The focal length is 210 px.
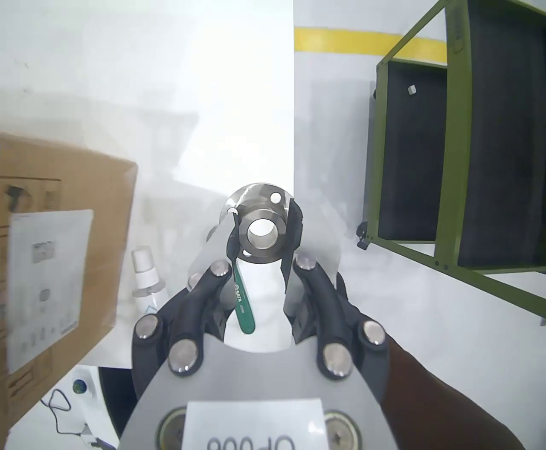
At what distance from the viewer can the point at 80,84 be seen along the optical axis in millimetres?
236

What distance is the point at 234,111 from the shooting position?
9.62 inches

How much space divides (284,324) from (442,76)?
39.67 inches

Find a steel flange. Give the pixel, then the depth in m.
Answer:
(251, 204), 0.130 m

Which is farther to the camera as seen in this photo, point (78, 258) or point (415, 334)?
point (415, 334)

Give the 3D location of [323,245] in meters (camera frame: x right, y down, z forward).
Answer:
(0.028, 0.014, 0.100)

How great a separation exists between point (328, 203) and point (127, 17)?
0.815 meters

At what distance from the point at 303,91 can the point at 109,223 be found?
34.51 inches

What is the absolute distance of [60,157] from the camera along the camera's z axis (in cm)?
14.5

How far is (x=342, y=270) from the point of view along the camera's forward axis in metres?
0.925

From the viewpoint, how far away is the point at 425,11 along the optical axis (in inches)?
32.17

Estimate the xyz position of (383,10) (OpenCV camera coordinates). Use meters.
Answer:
(0.523, -0.922, 0.809)

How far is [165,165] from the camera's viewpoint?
0.826 feet

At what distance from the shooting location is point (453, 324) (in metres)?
0.985

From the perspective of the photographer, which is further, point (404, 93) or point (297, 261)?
point (404, 93)

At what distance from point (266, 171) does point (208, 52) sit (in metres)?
0.158

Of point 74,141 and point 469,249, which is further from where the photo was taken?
point 469,249

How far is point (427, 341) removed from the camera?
0.988 m
